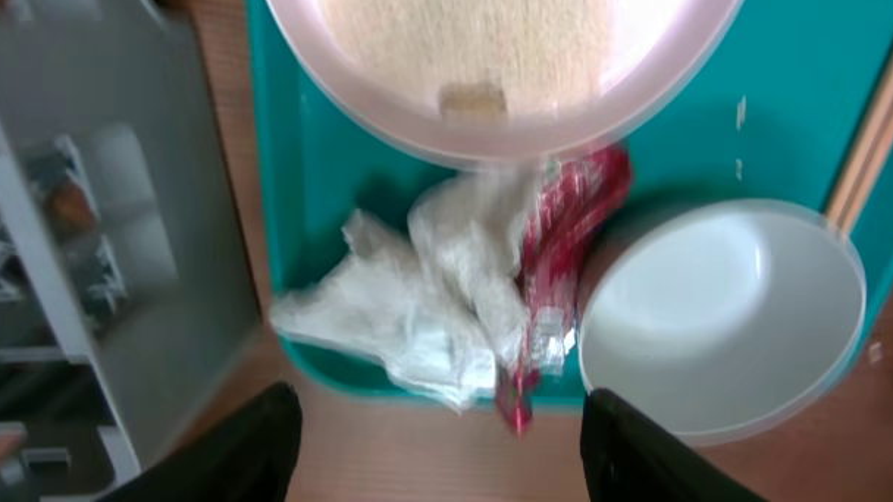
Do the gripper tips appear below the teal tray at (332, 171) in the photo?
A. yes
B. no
A
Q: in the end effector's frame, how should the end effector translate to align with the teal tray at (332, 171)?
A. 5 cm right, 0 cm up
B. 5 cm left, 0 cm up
B
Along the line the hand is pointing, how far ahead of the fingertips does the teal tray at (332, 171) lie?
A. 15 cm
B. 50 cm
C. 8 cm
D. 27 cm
A
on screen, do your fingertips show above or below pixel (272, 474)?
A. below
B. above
B
